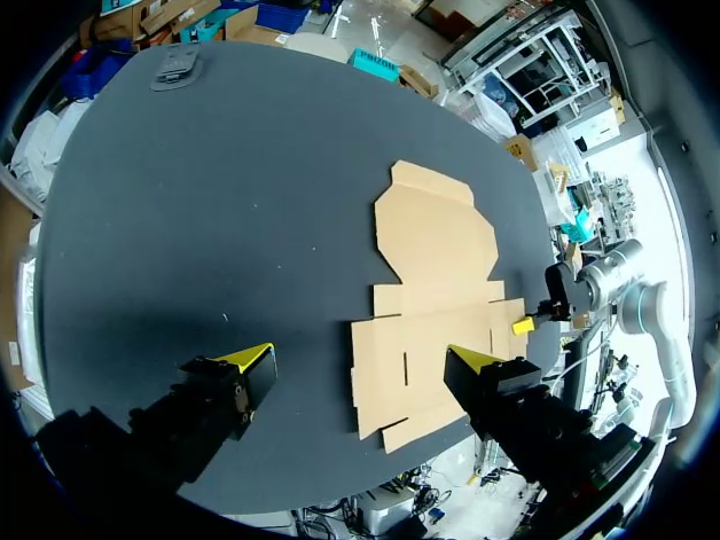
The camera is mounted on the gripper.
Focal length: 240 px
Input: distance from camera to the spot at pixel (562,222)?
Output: Estimated at 103.0 cm.
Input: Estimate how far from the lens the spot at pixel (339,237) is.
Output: I'd say 26.7 cm.
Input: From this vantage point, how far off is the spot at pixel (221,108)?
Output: Estimated at 21.9 cm.
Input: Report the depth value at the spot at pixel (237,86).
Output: Around 23.2 cm.
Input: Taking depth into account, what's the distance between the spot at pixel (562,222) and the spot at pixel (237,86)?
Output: 157.3 cm
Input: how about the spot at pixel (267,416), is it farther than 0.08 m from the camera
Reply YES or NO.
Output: YES
